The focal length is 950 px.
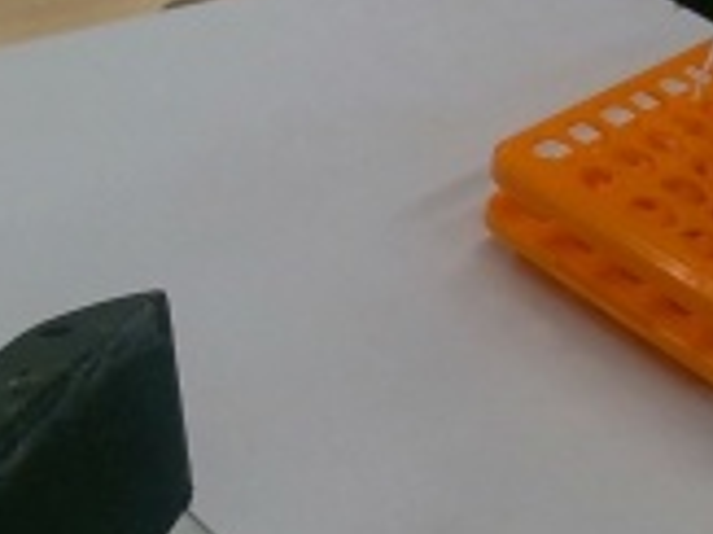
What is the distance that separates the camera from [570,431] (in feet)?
1.005

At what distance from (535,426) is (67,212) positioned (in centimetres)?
18.6

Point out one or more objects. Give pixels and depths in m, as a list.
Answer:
- orange rack [706, 199]: 0.334 m

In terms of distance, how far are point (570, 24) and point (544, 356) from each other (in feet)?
0.903

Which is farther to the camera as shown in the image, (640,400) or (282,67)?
(282,67)

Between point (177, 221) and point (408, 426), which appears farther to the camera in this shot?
point (177, 221)

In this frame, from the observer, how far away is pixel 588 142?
14.10 inches

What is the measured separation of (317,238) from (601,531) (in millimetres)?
157

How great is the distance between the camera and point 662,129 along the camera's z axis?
367mm

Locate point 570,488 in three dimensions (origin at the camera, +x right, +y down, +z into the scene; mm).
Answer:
(67, 69, 289)

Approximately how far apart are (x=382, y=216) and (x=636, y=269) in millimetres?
112

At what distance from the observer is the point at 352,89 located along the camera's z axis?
45.7cm

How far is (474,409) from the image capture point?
31.1cm

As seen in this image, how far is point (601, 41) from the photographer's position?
52.6 centimetres

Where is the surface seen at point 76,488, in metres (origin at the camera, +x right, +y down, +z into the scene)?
(-0.021, 0.017, 0.078)

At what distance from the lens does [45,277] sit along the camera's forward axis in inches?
13.43

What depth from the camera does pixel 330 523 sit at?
274mm

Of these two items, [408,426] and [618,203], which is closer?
[408,426]
